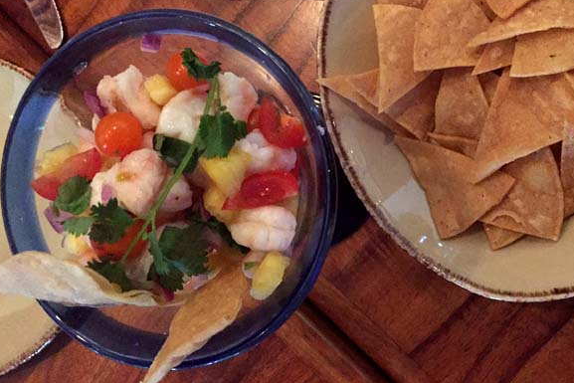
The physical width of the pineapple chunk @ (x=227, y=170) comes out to 18 mm.
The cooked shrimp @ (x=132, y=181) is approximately 24 mm in width.
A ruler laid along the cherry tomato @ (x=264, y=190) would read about 34 mm.
